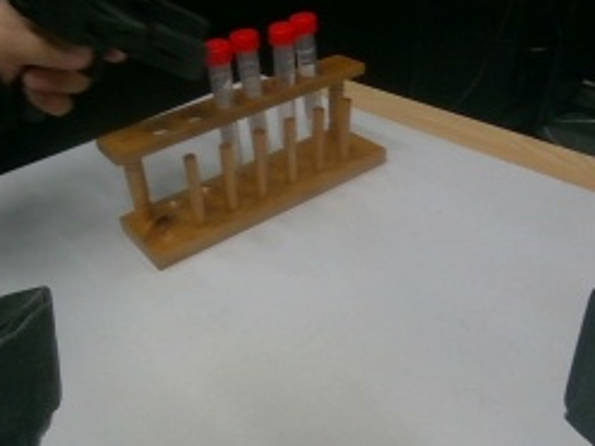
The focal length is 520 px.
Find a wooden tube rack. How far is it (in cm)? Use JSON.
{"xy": [176, 224], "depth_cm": 41.2}
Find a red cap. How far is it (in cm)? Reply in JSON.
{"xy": [219, 46], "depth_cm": 36.9}
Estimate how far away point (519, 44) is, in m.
1.44
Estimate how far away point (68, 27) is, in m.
0.32
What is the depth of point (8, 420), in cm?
7.3
